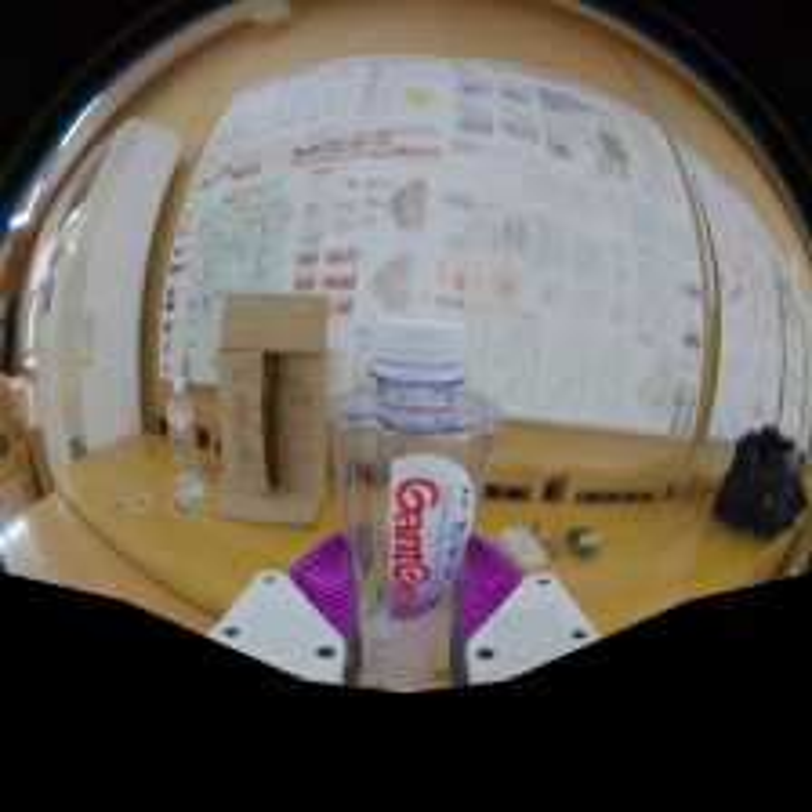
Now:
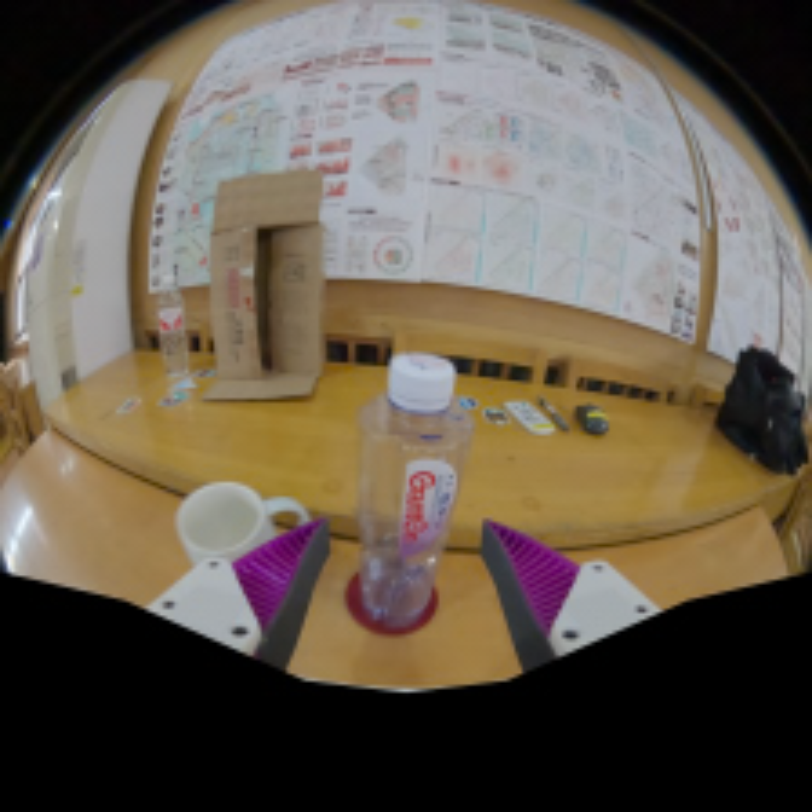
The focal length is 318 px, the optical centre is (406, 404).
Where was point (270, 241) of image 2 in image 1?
[277, 365]
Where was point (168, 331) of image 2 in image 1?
[177, 436]
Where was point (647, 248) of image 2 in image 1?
[649, 351]
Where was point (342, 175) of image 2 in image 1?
[349, 291]
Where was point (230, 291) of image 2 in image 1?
[238, 412]
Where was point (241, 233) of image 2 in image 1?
[248, 357]
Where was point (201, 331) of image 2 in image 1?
[209, 429]
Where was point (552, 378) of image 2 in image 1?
[550, 494]
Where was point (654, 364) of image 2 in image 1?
[653, 466]
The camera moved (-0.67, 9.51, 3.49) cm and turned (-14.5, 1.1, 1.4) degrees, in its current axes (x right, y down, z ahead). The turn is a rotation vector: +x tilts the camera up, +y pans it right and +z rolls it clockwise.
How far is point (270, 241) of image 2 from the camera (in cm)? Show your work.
Same point in image 1: (277, 365)
Lens distortion: too large to triangulate
Depth by eye ≈ 50.1 cm
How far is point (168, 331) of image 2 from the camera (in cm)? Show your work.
Same point in image 1: (177, 436)
Lens distortion: too large to triangulate
Depth by eye ≈ 51.4 cm
